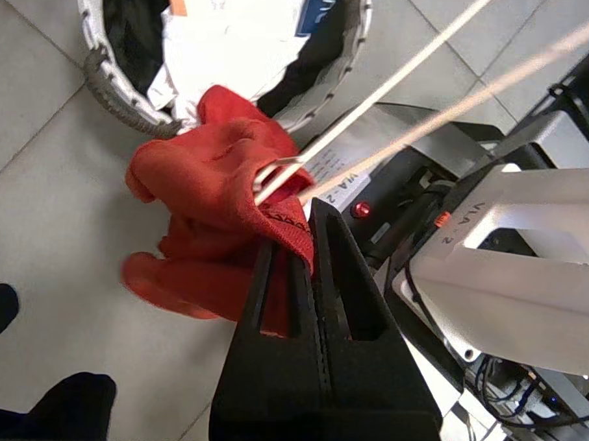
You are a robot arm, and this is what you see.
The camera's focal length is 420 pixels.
Determine whether point (569, 219) or point (586, 296) is closer to the camera. That would be point (586, 296).
I'd like to know which is nearer the camera: point (487, 213) or point (132, 15). Point (487, 213) is closer to the camera.
Point (525, 194) closer than point (114, 281)? yes
